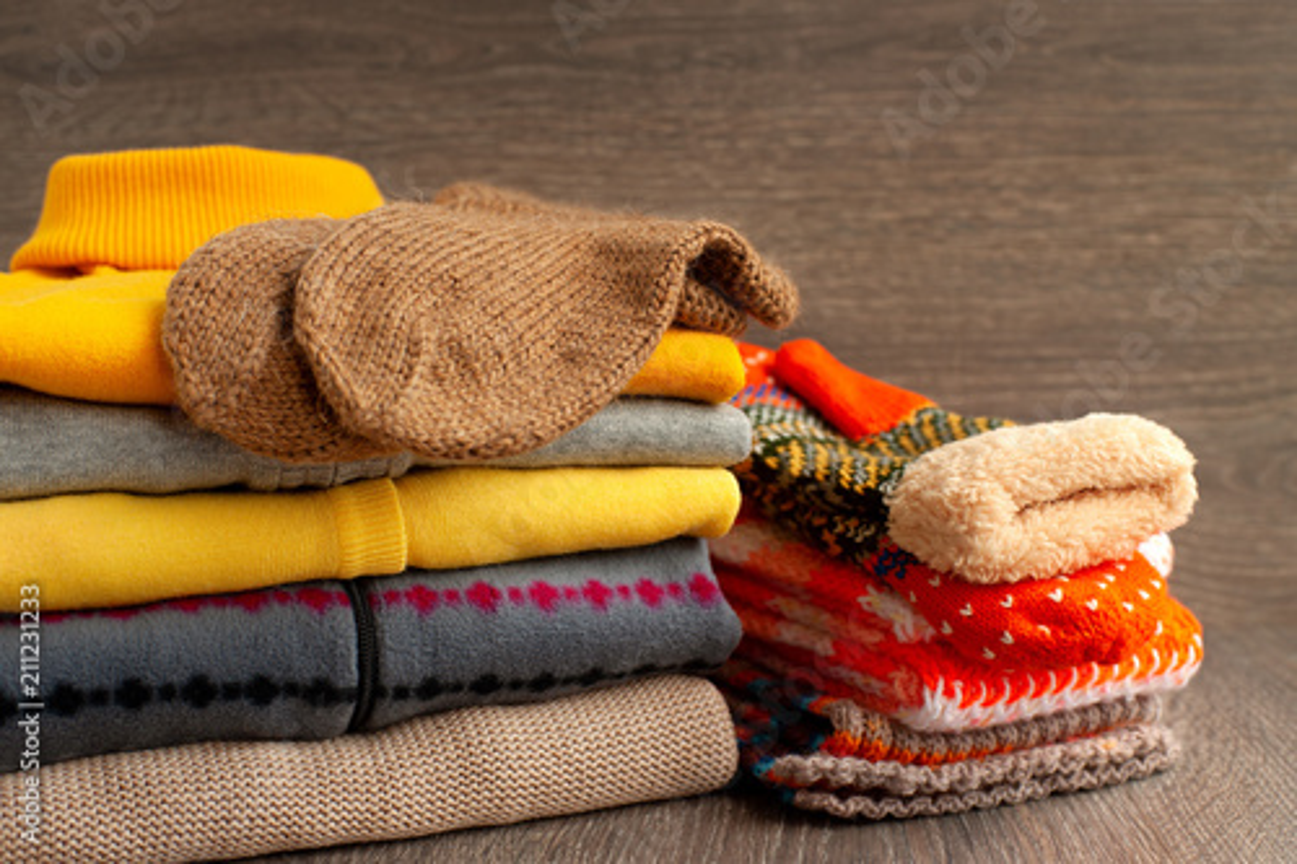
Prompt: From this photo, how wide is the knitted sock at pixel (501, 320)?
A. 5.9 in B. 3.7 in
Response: B

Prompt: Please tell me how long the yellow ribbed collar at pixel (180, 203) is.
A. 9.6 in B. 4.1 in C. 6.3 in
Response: C

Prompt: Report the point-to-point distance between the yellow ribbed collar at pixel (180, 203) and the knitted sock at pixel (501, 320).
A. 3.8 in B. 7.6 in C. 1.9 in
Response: B

